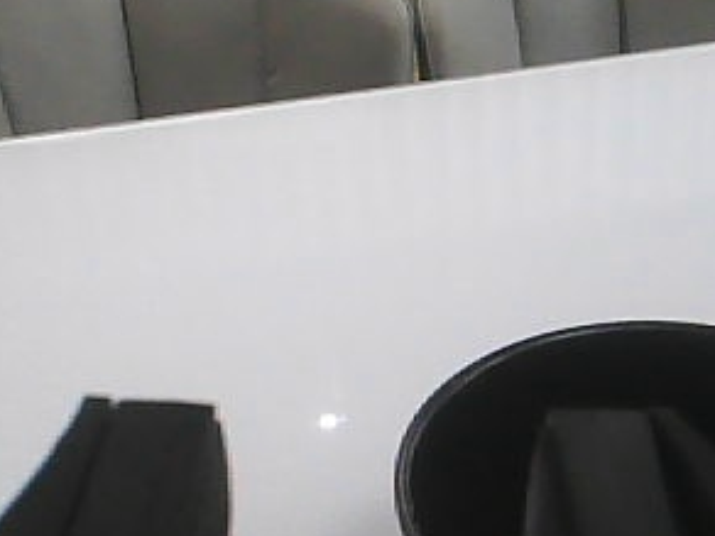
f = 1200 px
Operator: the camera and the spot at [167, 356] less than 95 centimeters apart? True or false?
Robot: true
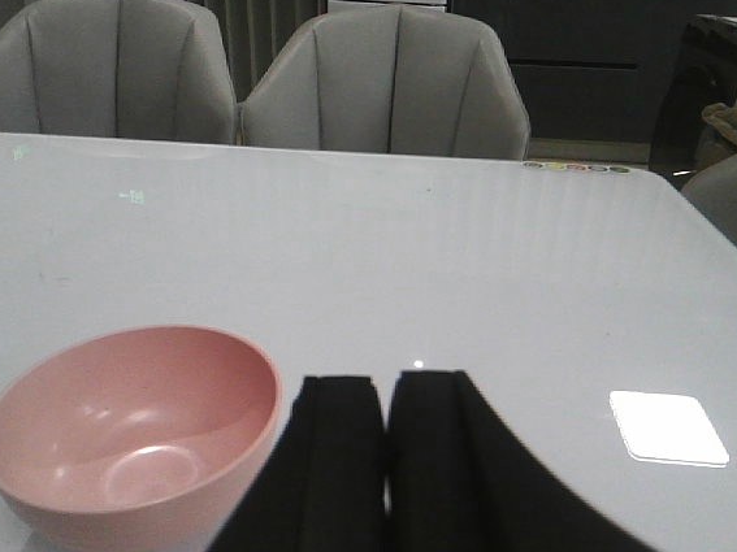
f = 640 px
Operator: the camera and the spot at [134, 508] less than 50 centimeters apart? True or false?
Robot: true
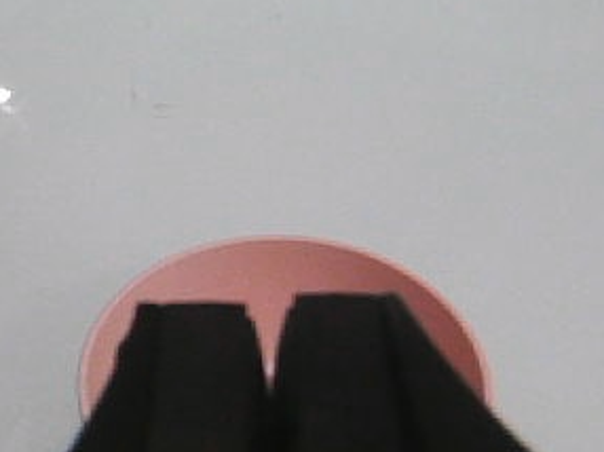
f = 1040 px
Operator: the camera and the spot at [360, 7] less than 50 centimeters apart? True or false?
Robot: false
